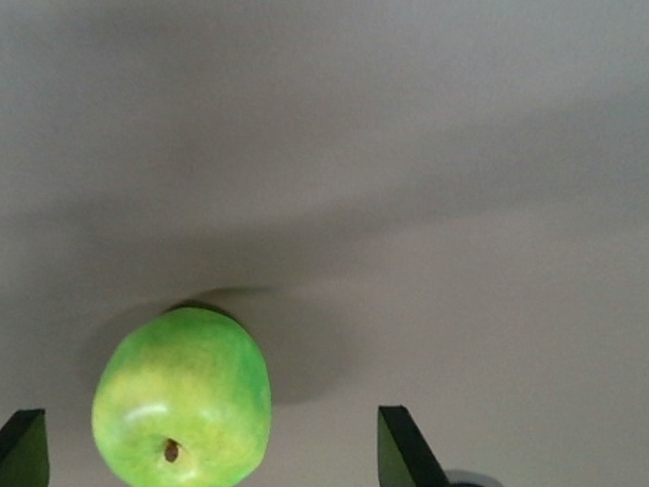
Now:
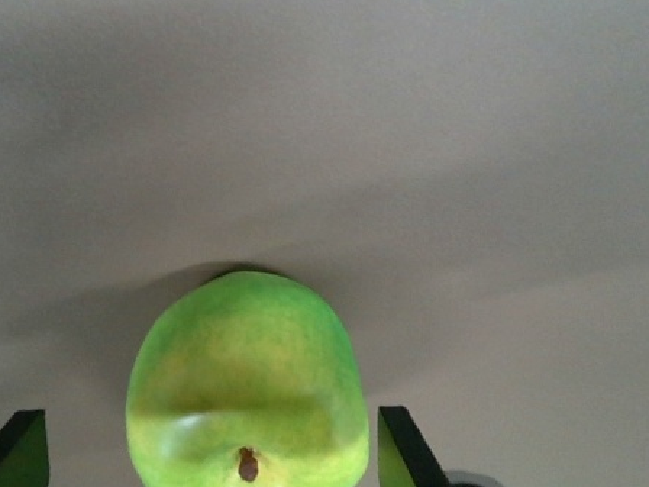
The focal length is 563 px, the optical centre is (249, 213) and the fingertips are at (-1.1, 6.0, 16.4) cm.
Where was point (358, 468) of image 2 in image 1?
[250, 459]
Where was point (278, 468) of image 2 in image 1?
[192, 455]
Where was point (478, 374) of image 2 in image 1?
[387, 390]
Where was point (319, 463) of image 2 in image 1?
[215, 453]
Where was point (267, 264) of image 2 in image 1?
[212, 302]
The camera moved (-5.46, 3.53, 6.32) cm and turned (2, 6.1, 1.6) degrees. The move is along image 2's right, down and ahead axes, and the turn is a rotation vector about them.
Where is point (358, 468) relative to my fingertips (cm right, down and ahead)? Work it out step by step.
Match in image 1: (250, 459)
Lens distortion: small
Without the rotation = (250, 459) rotated by (-2, -6.1, -1.6) degrees = (197, 485)
Parallax in x = 197 - 358 = -161 px
Pixels from centre = 197 - 249 = -52 px
Depth = (focal length * move right - pixels from centre * move ahead) / parallax = (563 * (-5.46) - (-52) * 6.32) / (-161) = (-3073.98 - (-328.64)) / (-161) = -2745.34 / (-161) = 17.1 cm
Right of the camera = (x - centre x) * depth / focal length = (358 - 249) * 17.1 / 563 = 3.3 cm
Down from the camera = (y - centre y) * depth / focal length = (468 - 213) * 17.1 / 563 = 7.7 cm
Offset = (right, down, depth) - fingertips = (3.3, 7.7, 17.1) - (-1.1, 6.0, 16.4) = (4.4, 1.7, 0.7) cm
If I closed now, would that point be between the fingertips? no
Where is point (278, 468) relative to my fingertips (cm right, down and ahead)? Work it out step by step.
Match in image 1: (192, 455)
Lens distortion: small
Without the rotation = (192, 455) rotated by (-2, -6.1, -1.6) degrees = (136, 485)
Parallax in x = 136 - 278 = -142 px
Pixels from centre = 136 - 249 = -113 px
Depth = (focal length * move right - pixels from centre * move ahead) / parallax = (563 * (-5.46) - (-113) * 6.32) / (-142) = (-3073.98 - (-714.16)) / (-142) = -2359.82 / (-142) = 16.6 cm
Right of the camera = (x - centre x) * depth / focal length = (278 - 249) * 16.6 / 563 = 0.9 cm
Down from the camera = (y - centre y) * depth / focal length = (468 - 213) * 16.6 / 563 = 7.5 cm
Offset = (right, down, depth) - fingertips = (0.9, 7.5, 16.6) - (-1.1, 6.0, 16.4) = (2.0, 1.5, 0.2) cm
If I closed now, would that point be between the fingertips? maybe
